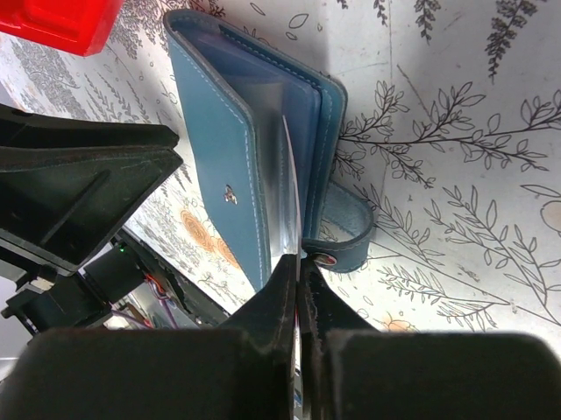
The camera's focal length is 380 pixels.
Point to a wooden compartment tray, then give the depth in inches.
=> I'd need a view that shows the wooden compartment tray, and this one doesn't.
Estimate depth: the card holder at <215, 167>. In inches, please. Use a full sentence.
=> The card holder at <215, 167> appears at a camera distance of 6.4 inches.
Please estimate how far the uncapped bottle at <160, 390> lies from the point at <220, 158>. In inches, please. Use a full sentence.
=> I don't see an uncapped bottle.
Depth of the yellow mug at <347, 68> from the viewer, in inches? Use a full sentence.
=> This photo doesn't show any yellow mug.
